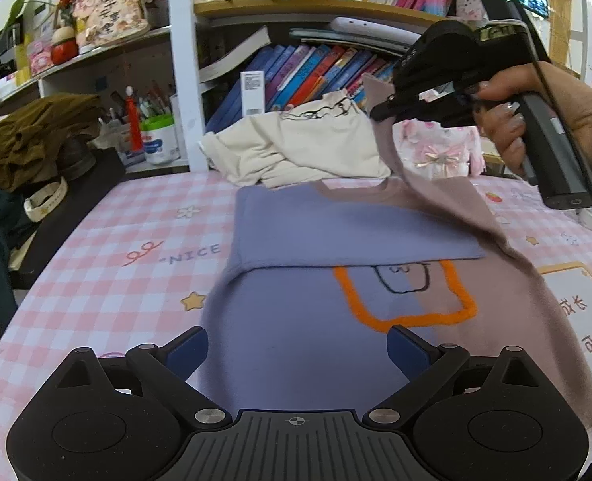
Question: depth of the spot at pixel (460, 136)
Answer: 46.3 centimetres

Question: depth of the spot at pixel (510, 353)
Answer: 7.6 centimetres

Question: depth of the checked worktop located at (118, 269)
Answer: 32.6 centimetres

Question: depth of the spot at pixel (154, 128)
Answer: 56.2 centimetres

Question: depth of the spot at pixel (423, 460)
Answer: 4.2 centimetres

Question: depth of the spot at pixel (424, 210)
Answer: 39.7 centimetres

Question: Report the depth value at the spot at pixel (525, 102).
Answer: 13.5 centimetres

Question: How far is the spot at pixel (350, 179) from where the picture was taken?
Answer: 51.8 centimetres

